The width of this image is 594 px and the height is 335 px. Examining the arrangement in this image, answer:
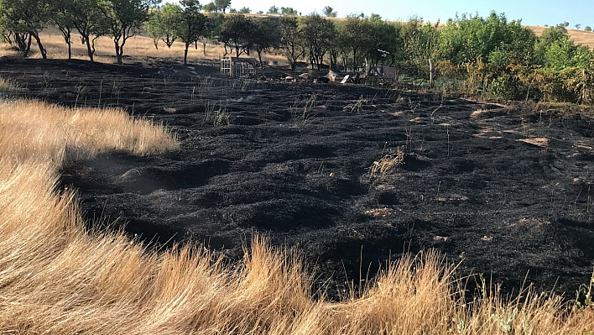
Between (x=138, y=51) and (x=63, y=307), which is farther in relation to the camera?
(x=138, y=51)

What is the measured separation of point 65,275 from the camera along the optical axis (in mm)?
2686

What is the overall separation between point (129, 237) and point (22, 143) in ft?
10.4

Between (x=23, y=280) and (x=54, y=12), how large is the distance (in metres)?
27.5

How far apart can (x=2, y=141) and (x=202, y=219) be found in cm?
337

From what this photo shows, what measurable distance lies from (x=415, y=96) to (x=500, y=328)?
1663 cm

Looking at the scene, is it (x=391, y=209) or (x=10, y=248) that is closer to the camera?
(x=10, y=248)

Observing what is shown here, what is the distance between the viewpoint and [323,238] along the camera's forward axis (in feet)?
13.8

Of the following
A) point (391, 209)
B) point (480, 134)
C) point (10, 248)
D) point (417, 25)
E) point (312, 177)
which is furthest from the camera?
point (417, 25)

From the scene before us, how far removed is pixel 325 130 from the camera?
1041 centimetres

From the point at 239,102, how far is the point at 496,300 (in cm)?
1215

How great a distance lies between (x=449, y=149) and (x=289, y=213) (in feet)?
17.1

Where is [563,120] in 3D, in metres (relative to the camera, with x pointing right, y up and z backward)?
(8.13, 1.43, -13.43)

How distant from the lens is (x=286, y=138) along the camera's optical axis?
31.0 ft

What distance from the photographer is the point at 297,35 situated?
102ft

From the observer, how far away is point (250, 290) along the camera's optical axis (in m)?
2.82

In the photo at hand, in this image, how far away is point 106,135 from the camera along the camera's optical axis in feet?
24.4

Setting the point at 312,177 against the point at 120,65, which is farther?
the point at 120,65

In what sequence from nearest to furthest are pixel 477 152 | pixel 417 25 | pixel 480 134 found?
pixel 477 152 → pixel 480 134 → pixel 417 25

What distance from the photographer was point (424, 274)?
3.02 meters

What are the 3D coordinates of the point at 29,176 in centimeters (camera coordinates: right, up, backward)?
(-273, -9, -449)

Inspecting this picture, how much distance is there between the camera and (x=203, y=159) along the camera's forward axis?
713 centimetres

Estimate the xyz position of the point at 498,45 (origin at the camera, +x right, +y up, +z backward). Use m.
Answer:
(10.59, 6.38, -23.08)
